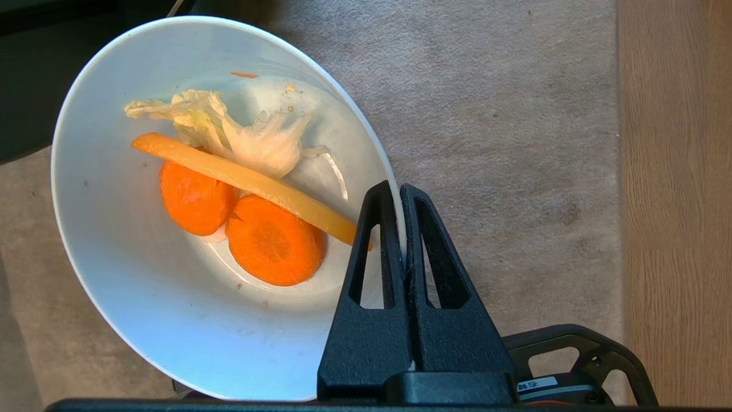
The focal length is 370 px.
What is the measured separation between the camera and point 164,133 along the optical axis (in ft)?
0.479

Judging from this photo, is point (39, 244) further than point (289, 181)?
Yes

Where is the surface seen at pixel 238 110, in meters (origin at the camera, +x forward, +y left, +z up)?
(0.144, 0.051, 0.038)

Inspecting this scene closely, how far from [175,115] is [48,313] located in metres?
1.177

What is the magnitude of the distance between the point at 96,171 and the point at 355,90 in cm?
66.7

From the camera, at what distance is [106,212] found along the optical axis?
140mm

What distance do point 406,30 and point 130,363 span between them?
41.32 inches

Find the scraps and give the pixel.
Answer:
(239, 189)

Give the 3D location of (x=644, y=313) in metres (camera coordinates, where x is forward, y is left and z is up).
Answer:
(0.760, -0.571, -0.218)

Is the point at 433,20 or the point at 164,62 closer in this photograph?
the point at 164,62

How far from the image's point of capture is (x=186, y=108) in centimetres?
13.9

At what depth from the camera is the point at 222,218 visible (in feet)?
0.497

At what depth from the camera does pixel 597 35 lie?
683 millimetres

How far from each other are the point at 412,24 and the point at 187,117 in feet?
2.275

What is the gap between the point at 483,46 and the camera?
28.22 inches

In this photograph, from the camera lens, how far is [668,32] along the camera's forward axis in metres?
0.666

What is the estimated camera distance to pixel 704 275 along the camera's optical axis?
28.65 inches

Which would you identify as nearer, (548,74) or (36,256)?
(548,74)
